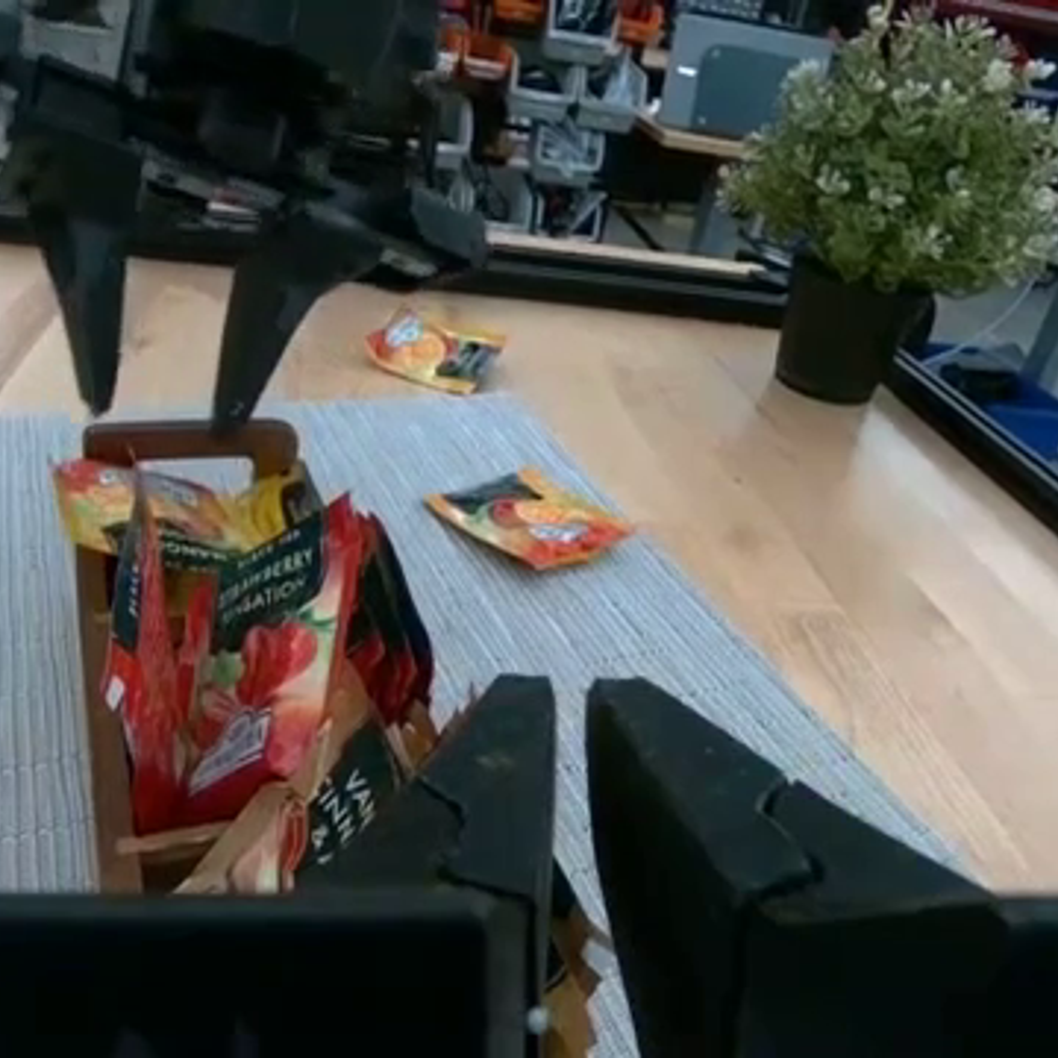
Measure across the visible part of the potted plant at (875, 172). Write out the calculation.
Physical size ≈ 15.9 cm
Endpoints: (796, 67), (966, 293)
Size in pixels = √((966 − 796)² + (293 − 67)²) = 283 px
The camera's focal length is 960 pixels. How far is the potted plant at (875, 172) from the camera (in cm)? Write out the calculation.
Distance from the camera = focal length × physical size / size in pixels = 960 × 15.9 / 283 = 53.9 cm
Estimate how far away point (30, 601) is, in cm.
32.8
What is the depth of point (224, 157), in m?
0.275
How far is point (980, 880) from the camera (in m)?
0.286
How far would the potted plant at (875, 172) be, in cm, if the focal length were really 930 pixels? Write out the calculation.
Distance from the camera = focal length × physical size / size in pixels = 930 × 15.9 / 283 = 52.3 cm
